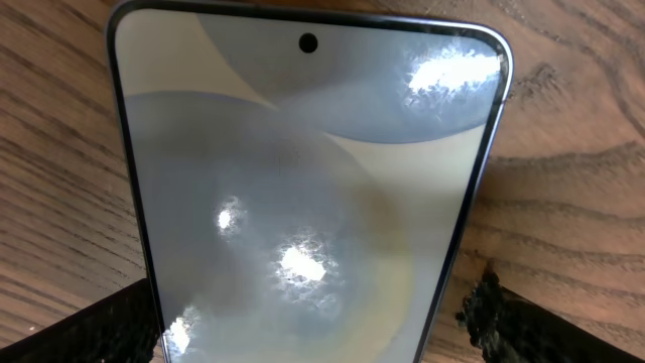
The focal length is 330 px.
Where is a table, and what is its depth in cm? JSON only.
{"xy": [574, 212], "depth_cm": 8.2}
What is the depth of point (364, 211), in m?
0.077
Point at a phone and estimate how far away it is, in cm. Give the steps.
Position in the image: (302, 182)
Endpoints: (131, 181), (479, 181)
Size in pixels = 479 - 131 = 348 px
Physical size ~ 8.1 cm
Distance from the camera = focal length * physical size / size in pixels = 330 * 8.1 / 348 = 7.7 cm
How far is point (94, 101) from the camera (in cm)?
7.2
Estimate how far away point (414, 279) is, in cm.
8.6
